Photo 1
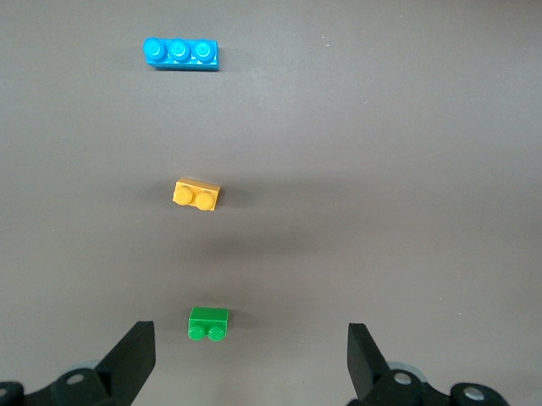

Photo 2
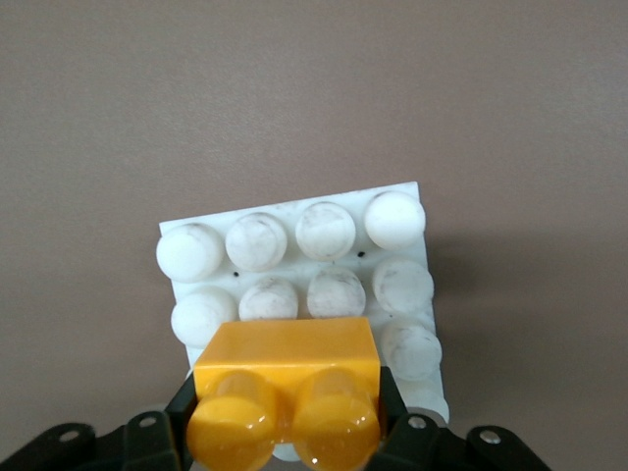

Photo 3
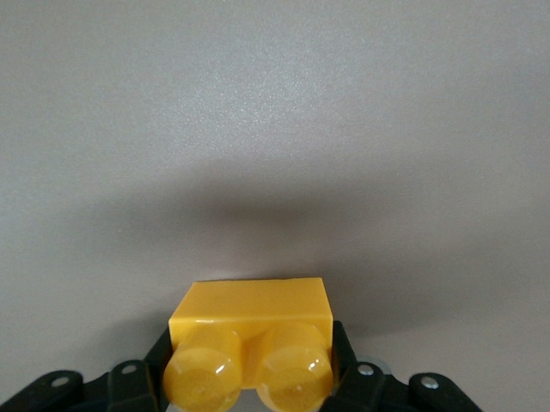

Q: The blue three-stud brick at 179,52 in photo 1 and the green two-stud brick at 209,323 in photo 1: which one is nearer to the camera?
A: The blue three-stud brick.
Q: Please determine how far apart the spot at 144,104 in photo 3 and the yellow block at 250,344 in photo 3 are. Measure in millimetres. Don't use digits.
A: One hundred ten millimetres.
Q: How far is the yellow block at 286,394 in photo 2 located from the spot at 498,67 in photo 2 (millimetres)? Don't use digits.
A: One hundred seventy-three millimetres.
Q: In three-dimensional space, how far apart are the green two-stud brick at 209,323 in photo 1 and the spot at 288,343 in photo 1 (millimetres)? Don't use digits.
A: One hundred sixty-one millimetres.
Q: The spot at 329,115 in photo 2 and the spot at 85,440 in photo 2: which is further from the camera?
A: The spot at 329,115 in photo 2.
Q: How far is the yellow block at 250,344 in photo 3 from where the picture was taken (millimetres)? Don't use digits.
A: One hundred twenty-three millimetres.
